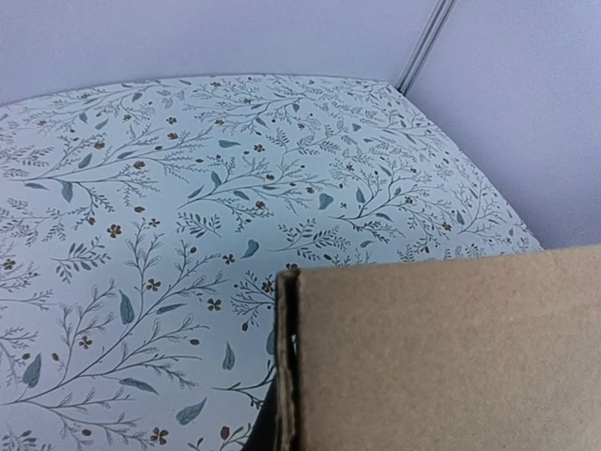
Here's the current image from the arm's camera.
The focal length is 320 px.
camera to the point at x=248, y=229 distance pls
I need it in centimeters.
The distance from the camera to the point at x=248, y=229 is 36 centimeters.
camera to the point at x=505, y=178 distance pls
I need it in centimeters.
The distance from the camera to the point at x=505, y=178 is 64 centimeters.
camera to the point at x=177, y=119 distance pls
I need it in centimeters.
The distance from the camera to the point at x=177, y=119 is 45 centimeters.
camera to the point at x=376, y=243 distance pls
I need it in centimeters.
The distance from the camera to the point at x=376, y=243 is 40 centimeters.
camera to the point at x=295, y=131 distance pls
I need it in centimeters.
The distance from the camera to the point at x=295, y=131 is 51 centimeters.
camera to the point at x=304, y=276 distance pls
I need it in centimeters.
The distance from the camera to the point at x=304, y=276 is 6 centimeters.
